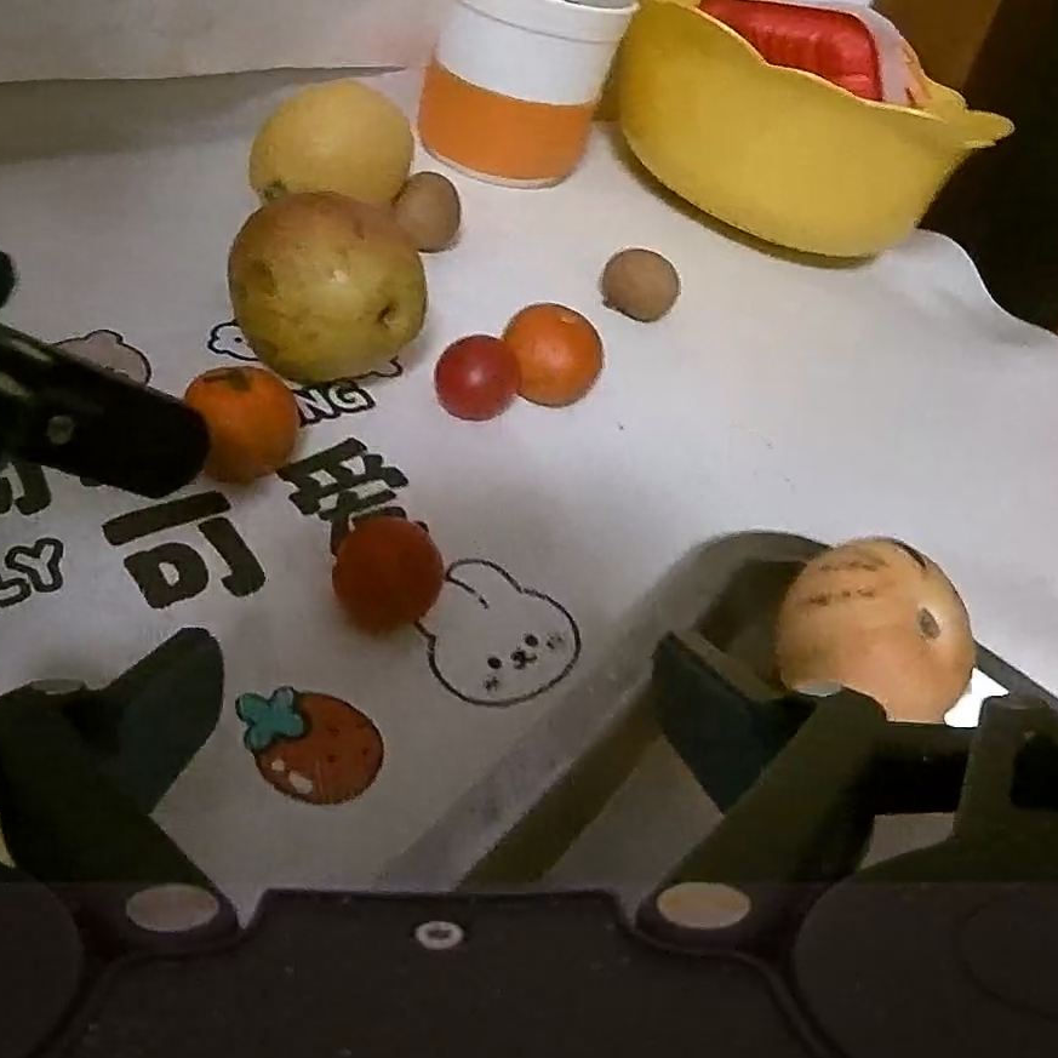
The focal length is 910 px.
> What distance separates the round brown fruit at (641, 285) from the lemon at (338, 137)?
~12.2 cm
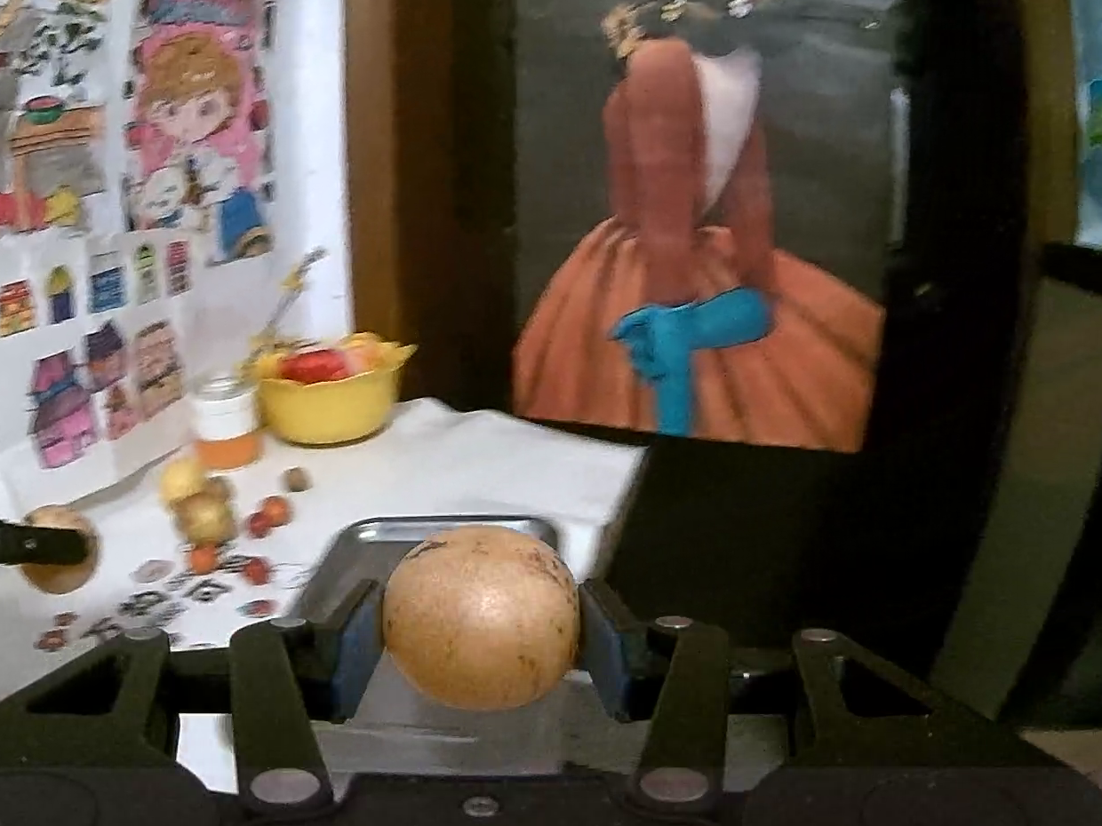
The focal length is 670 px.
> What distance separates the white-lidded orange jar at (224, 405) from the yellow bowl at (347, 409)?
~14.8 cm
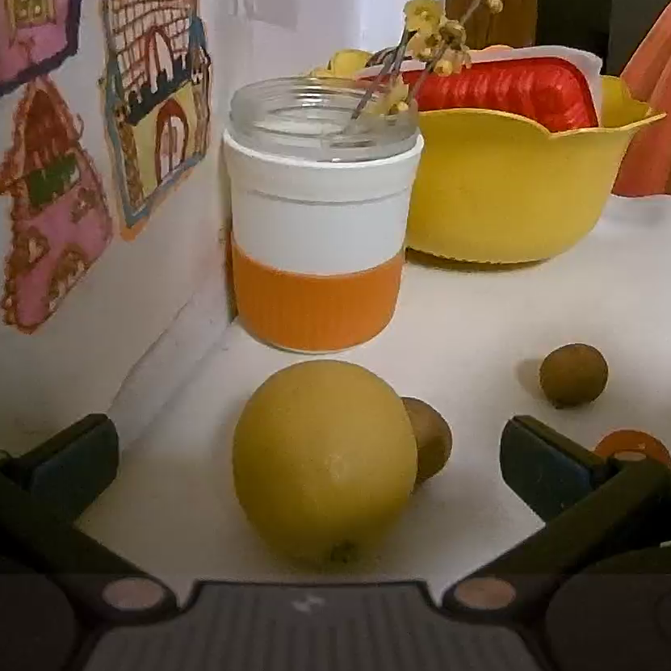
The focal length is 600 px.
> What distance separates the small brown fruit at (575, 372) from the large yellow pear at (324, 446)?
~12.9 cm
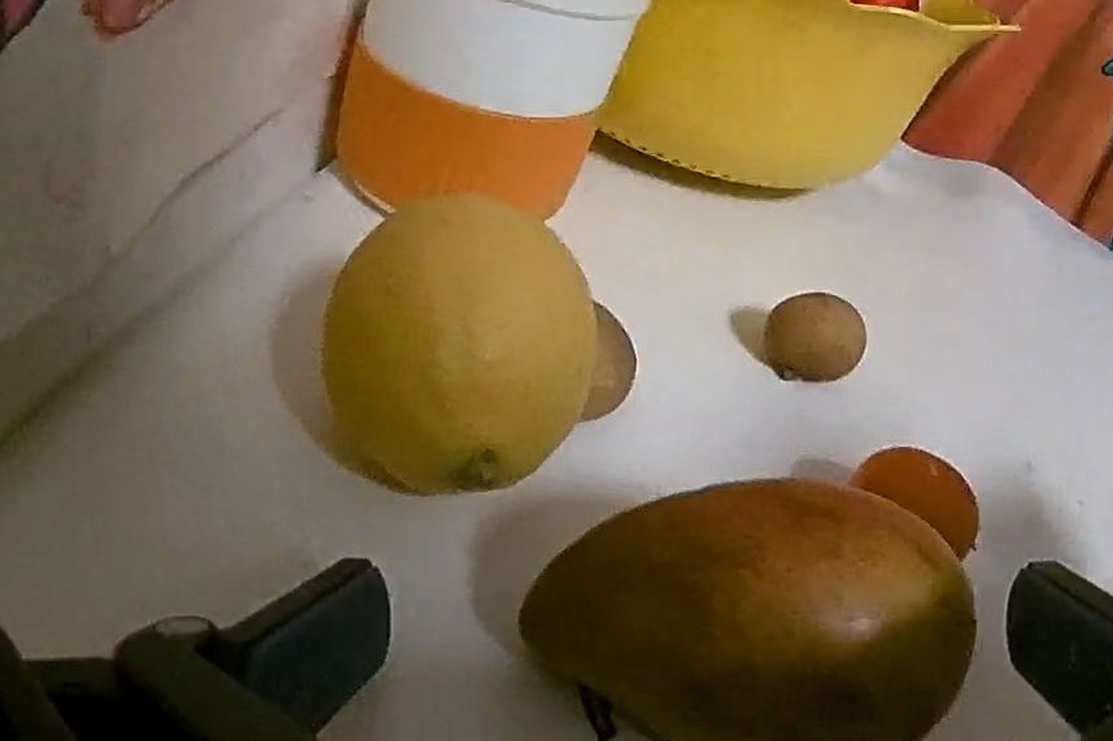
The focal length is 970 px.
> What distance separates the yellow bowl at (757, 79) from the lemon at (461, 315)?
~18.9 cm
